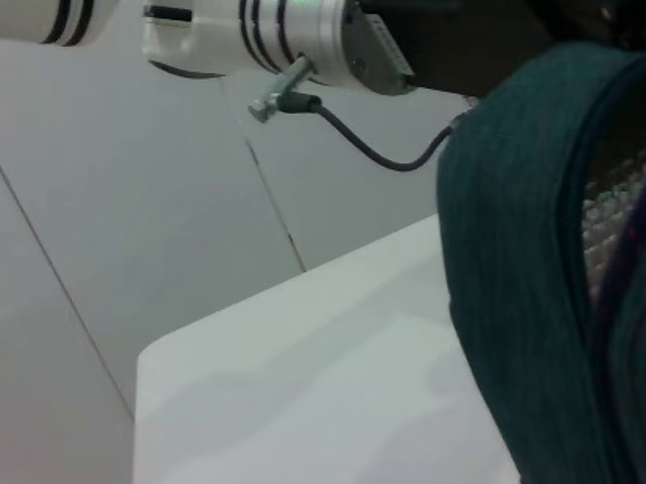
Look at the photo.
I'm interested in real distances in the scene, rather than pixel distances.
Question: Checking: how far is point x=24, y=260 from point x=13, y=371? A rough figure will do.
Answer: 0.2 meters

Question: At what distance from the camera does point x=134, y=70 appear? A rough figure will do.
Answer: 1.4 meters

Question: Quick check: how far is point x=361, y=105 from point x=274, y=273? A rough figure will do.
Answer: 0.3 meters

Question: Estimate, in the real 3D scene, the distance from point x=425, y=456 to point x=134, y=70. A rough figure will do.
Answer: 1.1 meters

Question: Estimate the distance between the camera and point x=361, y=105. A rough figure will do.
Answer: 1.4 meters

